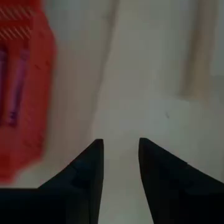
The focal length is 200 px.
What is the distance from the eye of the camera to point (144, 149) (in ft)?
0.302

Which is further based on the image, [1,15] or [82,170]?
[1,15]

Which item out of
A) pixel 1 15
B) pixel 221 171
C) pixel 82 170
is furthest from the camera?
pixel 1 15

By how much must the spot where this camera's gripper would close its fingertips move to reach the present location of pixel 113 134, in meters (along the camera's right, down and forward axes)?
(-0.004, 0.001, 0.071)

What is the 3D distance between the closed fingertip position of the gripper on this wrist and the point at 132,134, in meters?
0.070

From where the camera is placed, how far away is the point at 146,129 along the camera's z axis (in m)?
0.177

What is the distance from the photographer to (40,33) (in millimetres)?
161

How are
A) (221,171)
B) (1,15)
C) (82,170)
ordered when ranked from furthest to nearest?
(1,15), (221,171), (82,170)

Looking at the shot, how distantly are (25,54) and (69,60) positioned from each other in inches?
1.91

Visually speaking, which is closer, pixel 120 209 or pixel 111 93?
pixel 120 209

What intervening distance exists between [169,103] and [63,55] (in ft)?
0.379

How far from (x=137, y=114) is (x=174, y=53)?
0.066m

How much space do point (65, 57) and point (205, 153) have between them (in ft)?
0.513

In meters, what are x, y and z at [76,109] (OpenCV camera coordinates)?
(-0.034, -0.002, 0.191)

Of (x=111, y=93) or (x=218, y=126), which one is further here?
(x=111, y=93)

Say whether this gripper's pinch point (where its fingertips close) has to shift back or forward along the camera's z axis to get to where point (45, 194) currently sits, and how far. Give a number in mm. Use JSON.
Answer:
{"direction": "back", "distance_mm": 75}

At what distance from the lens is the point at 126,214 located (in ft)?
0.543

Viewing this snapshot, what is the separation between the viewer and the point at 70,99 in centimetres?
19.4

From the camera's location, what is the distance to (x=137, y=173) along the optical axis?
0.561ft

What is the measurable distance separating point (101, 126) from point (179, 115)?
0.069m

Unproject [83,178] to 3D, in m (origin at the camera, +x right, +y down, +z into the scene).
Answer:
(-0.009, 0.021, 0.063)

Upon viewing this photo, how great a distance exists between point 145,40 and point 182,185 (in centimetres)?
16.0

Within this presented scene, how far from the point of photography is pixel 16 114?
196 millimetres

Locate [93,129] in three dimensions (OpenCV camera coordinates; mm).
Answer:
(-18, 16, 185)

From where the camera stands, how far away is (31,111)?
0.517ft

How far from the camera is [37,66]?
160 millimetres

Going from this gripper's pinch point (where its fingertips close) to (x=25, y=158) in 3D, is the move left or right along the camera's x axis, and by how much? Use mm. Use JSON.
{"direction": "left", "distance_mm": 73}
